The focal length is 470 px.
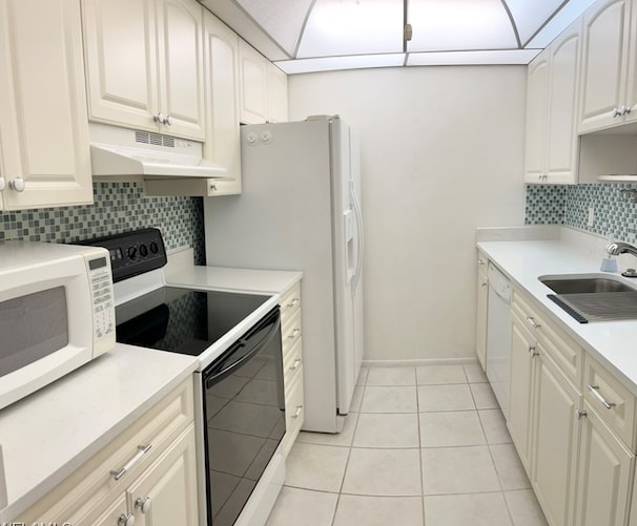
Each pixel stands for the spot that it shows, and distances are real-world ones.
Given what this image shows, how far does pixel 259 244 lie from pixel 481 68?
6.50 ft

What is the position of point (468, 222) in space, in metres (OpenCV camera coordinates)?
(1.07, -0.29, 3.35)

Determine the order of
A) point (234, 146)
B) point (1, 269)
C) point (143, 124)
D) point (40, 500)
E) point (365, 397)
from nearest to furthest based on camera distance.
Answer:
point (40, 500), point (1, 269), point (143, 124), point (234, 146), point (365, 397)

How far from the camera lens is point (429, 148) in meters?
3.30

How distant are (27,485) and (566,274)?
225cm

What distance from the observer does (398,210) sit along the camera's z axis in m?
3.37

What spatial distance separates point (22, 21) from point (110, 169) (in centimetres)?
42

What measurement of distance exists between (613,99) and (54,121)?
82.5 inches

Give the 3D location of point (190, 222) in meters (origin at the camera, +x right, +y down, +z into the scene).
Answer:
(-0.74, -0.24, 2.72)

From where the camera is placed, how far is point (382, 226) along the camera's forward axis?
3.40 m

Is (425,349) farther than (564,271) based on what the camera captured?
Yes

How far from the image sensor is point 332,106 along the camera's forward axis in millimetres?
3305

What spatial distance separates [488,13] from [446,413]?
2.30m

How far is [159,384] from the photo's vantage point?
3.91 feet

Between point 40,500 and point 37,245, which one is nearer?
point 40,500

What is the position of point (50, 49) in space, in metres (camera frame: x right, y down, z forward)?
(-0.71, -0.57, 1.26)

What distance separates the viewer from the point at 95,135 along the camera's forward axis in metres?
1.46

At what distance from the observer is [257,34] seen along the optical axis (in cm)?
246

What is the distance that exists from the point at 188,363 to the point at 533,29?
2.55m

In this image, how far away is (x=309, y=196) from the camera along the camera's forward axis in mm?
2447

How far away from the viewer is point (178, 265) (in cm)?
257

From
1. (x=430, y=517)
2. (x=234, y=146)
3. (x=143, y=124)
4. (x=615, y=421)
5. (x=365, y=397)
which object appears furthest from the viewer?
(x=365, y=397)

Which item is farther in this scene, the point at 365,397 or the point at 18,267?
the point at 365,397
